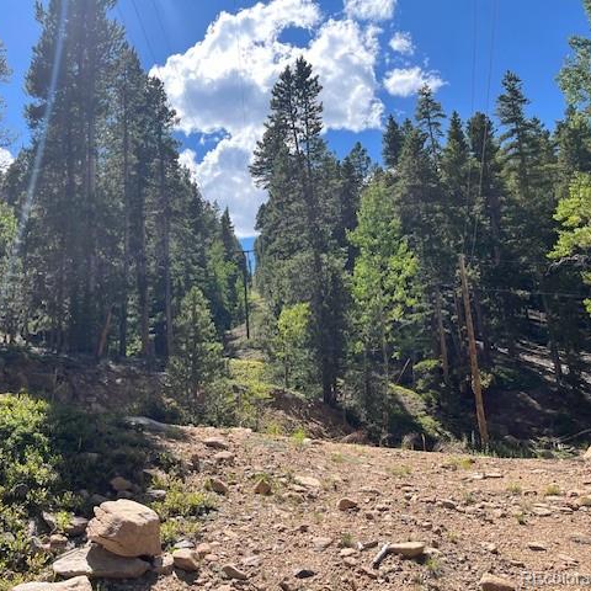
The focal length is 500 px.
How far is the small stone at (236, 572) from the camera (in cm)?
539.5
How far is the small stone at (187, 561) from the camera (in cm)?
546.9
